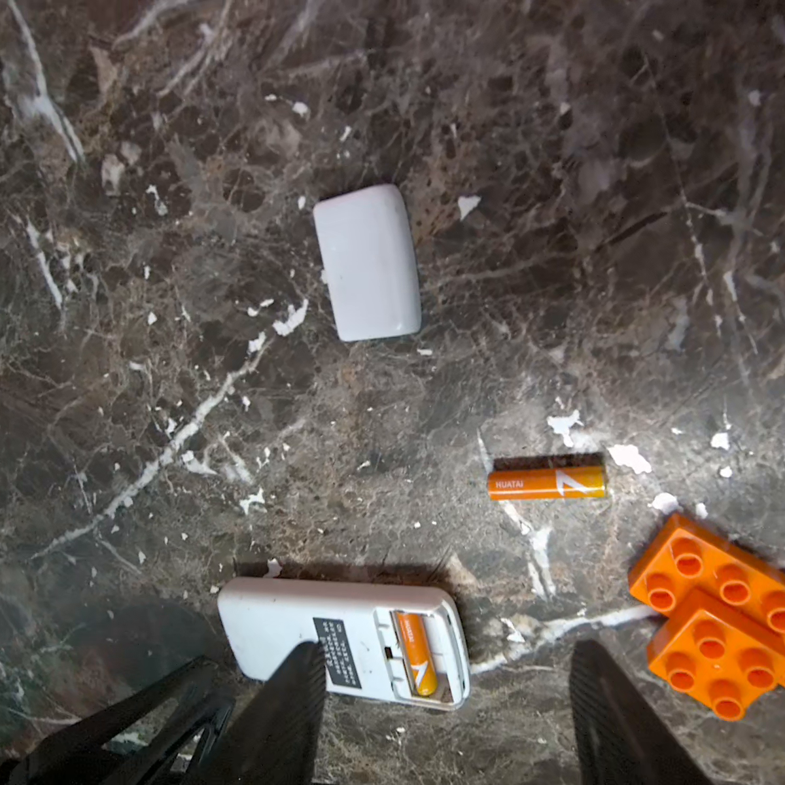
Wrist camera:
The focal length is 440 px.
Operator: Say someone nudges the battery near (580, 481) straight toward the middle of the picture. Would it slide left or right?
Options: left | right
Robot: left
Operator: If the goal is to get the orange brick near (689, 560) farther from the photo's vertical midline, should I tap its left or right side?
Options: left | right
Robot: left
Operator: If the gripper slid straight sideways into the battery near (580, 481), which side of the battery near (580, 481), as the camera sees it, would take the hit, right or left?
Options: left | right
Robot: left
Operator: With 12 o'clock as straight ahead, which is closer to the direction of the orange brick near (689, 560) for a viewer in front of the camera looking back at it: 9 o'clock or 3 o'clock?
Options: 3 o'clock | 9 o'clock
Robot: 9 o'clock
